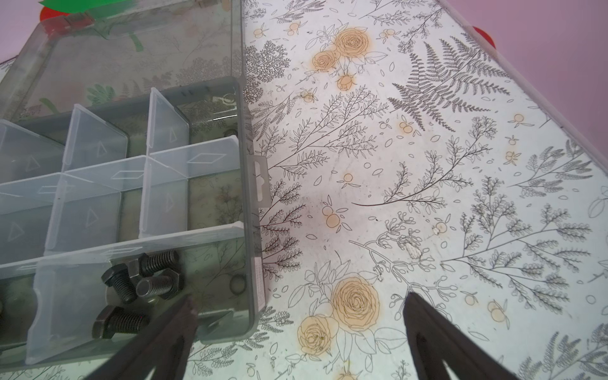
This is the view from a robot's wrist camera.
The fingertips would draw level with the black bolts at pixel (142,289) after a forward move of 5 centimeters.
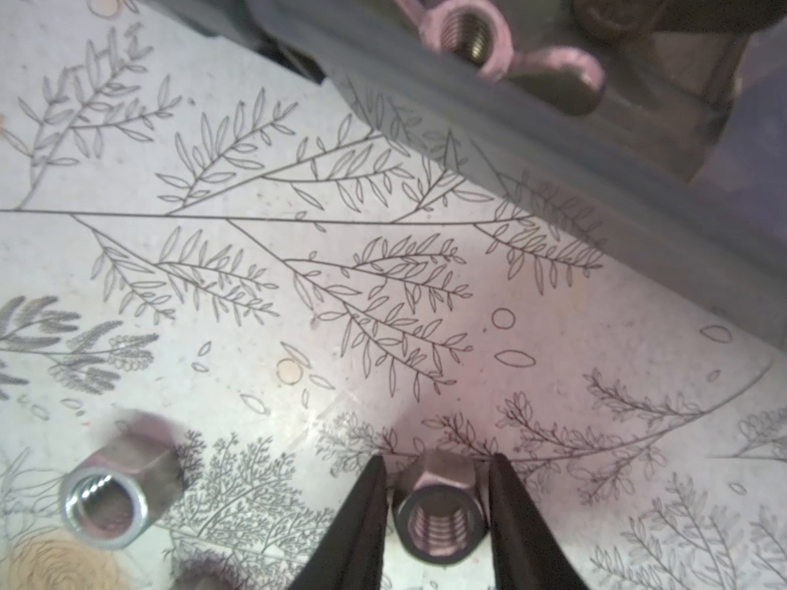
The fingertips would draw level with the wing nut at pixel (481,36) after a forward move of 2 centimeters.
